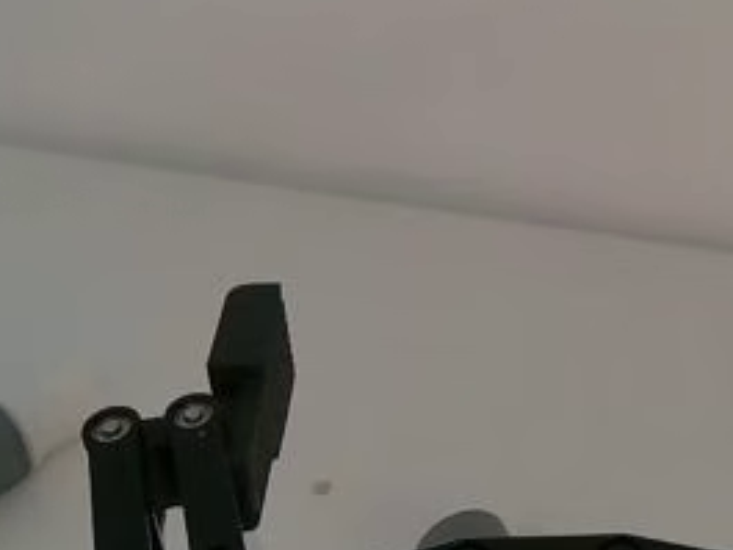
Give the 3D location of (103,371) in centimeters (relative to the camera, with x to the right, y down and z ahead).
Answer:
(-8.7, 3.2, 38.0)

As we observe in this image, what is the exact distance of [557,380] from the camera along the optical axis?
37.6 centimetres

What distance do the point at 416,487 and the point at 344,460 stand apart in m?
0.025

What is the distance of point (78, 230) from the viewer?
44.8cm

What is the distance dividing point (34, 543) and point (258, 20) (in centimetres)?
22.4

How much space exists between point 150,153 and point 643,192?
222mm

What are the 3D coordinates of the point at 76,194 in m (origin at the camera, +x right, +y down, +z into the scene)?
(-0.121, -0.035, 0.469)

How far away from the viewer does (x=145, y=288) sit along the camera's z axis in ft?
1.370

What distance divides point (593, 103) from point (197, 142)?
17.9 cm

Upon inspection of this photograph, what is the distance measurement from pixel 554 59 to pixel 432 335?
0.389 feet

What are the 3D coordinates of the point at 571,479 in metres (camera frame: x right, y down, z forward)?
(0.064, 0.063, 0.338)

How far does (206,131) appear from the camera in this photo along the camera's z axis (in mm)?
487

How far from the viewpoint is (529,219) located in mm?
461

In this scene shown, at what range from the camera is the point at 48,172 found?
484mm

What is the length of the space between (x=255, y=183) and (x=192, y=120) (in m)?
0.041

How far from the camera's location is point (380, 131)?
46.0 cm

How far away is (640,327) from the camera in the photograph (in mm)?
400

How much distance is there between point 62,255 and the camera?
1.423ft
